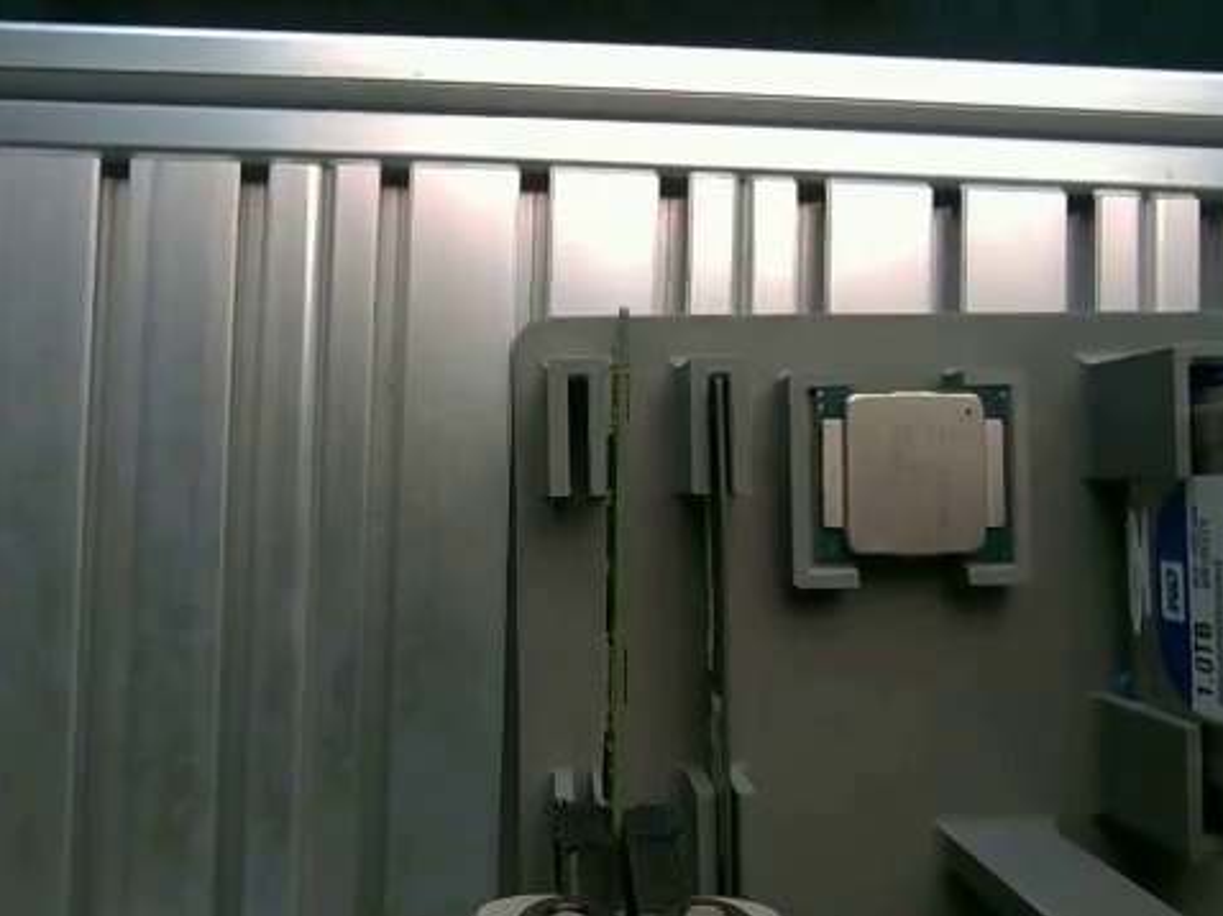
Operator: Before the grasp: does the square silver processor chip fit within a 90mm grip aperture?
Robot: yes
